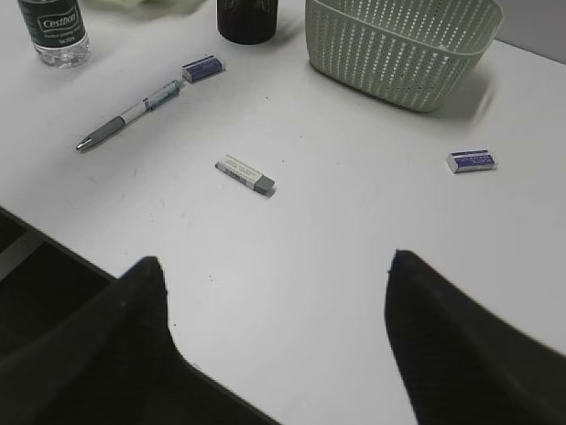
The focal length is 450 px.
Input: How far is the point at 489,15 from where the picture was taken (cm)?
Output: The point at 489,15 sits about 50.4 centimeters away.
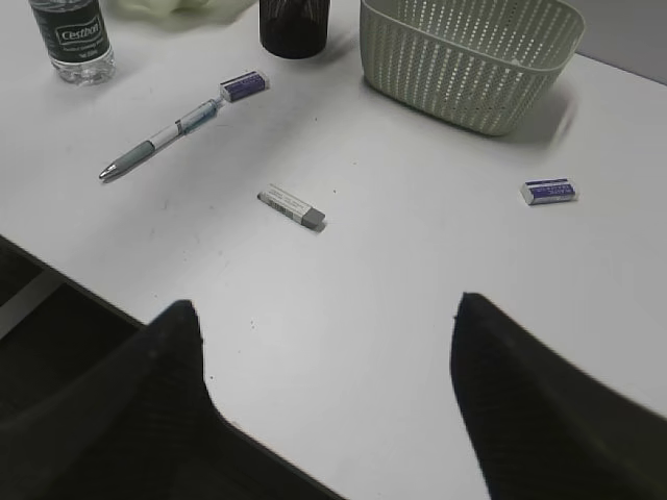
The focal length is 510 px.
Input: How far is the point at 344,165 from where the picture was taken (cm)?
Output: The point at 344,165 sits about 47.7 centimeters away.
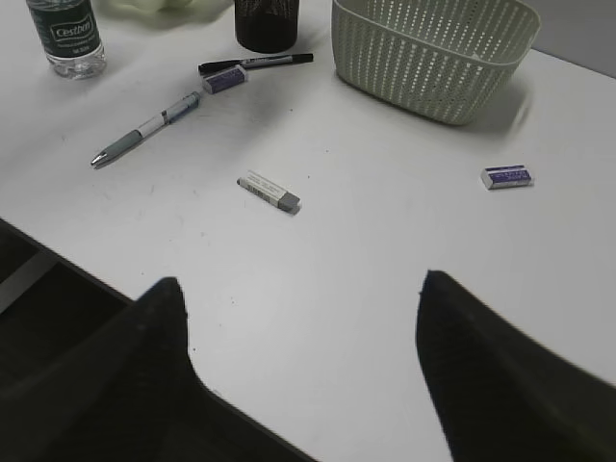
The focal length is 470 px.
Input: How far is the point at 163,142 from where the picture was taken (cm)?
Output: The point at 163,142 sits about 45.9 centimeters away.
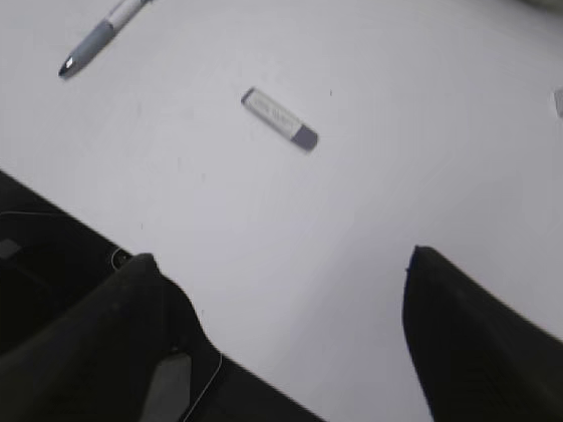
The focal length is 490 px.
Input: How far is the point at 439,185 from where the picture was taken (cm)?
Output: The point at 439,185 sits about 36.6 centimeters away.
